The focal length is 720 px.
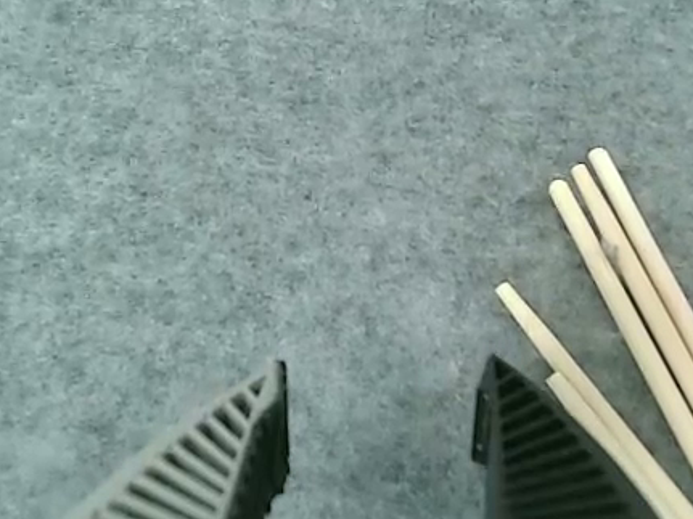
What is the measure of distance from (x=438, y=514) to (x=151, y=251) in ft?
0.349

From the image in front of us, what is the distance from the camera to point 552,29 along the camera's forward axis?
0.779ft

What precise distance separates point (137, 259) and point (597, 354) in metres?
0.130

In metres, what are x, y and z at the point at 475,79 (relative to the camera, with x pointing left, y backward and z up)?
(-0.041, -0.231, 0.057)

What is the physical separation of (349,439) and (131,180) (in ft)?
0.331

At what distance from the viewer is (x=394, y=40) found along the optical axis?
0.242m

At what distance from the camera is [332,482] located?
183mm

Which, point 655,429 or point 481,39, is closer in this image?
point 655,429

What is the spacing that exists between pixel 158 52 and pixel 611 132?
0.478 feet

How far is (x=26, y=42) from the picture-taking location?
24.4 cm

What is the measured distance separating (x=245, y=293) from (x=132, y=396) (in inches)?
1.57

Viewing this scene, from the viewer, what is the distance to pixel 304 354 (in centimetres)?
19.5

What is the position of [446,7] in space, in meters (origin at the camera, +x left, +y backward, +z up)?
(-0.034, -0.248, 0.086)

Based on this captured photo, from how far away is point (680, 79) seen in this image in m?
0.229

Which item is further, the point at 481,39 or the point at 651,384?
the point at 481,39

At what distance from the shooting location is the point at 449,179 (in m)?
0.219

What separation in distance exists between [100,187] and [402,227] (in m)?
0.091

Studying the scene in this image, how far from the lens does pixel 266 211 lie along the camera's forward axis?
213 mm

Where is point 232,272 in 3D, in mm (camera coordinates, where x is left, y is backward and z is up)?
(32, -206, -4)

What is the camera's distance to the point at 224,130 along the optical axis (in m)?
0.229
